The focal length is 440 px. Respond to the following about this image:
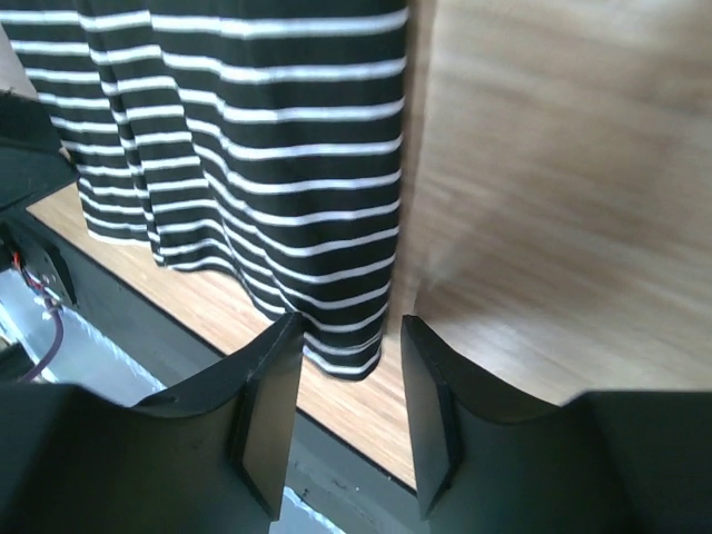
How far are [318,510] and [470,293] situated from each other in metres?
0.257

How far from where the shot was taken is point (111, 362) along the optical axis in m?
0.447

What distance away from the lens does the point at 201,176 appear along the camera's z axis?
0.540 ft

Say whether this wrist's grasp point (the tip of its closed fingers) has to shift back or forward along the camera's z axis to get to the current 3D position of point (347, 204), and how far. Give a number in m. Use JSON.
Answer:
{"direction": "back", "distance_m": 0.026}

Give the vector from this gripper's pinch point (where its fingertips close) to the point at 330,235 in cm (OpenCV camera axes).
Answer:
(-0.5, -2.7, -2.0)

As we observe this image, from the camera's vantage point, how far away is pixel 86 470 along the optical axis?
36mm

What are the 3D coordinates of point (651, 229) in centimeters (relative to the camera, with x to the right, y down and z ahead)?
(6.4, -0.8, 9.4)

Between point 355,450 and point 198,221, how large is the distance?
14.7cm

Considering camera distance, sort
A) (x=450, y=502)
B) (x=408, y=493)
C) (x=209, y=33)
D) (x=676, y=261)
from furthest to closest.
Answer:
(x=408, y=493)
(x=209, y=33)
(x=676, y=261)
(x=450, y=502)

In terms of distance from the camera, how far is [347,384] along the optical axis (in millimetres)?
205

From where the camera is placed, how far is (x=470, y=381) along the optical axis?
86 millimetres

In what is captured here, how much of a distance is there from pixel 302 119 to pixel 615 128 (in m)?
0.072

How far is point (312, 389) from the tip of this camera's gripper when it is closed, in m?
0.095

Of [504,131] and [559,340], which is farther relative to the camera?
[559,340]

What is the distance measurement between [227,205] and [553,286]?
4.34 inches

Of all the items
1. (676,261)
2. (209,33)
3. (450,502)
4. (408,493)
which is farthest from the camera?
(408,493)

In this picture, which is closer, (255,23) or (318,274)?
(255,23)

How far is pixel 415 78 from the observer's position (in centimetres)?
10.7

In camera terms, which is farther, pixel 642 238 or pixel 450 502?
pixel 642 238

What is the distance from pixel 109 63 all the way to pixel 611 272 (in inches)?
6.55

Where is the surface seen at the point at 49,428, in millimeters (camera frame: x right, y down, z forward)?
(-23, 12, 33)

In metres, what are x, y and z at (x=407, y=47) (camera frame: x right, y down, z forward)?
(0.012, -0.053, 0.104)

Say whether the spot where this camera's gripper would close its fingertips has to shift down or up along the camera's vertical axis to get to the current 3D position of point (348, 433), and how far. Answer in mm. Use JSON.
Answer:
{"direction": "down", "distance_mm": 71}

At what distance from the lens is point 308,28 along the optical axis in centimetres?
9.7

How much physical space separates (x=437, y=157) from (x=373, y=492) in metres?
0.207

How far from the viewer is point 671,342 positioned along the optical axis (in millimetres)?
105

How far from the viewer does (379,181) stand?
0.390 ft
